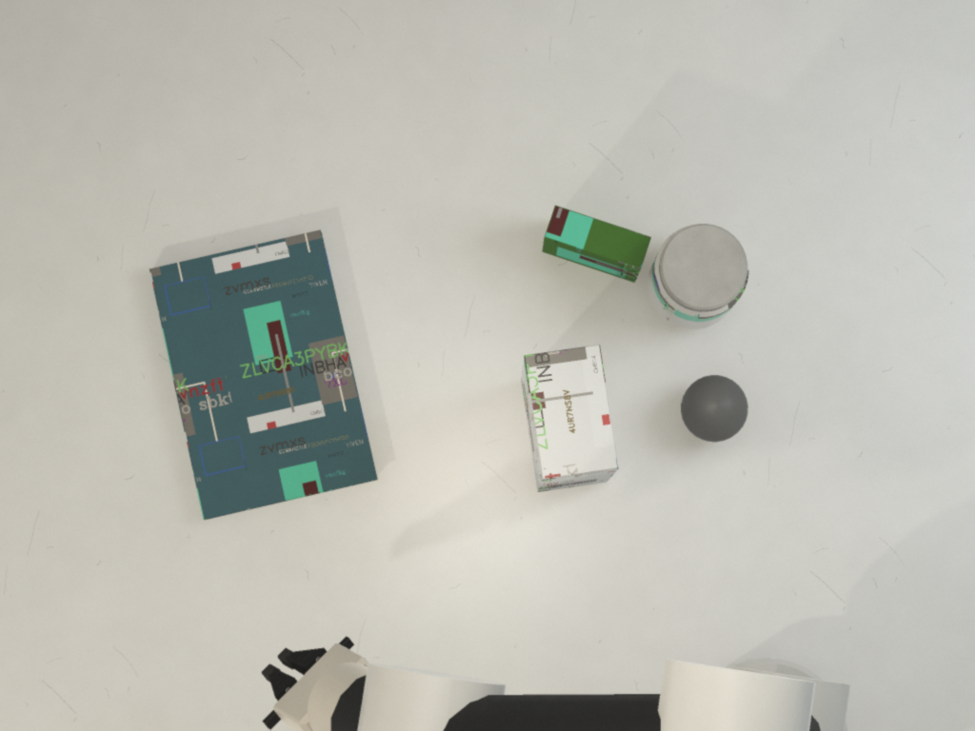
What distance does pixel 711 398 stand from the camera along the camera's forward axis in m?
1.718

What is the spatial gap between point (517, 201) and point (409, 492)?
270 millimetres

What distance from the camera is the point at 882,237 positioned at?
179.1 centimetres

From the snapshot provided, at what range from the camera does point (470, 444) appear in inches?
69.67

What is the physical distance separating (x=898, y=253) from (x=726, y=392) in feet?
0.687

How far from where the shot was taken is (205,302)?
5.813ft

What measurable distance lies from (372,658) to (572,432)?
0.969ft

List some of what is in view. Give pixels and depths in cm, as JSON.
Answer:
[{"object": "box", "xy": [595, 244], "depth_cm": 171.9}, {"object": "ball", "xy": [714, 408], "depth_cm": 171.6}]

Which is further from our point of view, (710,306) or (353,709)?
(710,306)

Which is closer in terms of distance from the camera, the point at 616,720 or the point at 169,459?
the point at 616,720

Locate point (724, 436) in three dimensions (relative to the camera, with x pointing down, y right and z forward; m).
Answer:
(0.060, 0.199, 1.729)

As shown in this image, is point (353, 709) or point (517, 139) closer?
point (353, 709)

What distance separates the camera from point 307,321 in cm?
177.0

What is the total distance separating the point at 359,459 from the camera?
69.10 inches

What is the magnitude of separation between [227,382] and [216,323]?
0.171 ft

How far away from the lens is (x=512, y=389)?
69.89 inches

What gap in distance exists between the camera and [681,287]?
66.34 inches

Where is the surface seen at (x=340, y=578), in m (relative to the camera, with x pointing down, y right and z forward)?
(0.182, -0.125, 1.756)
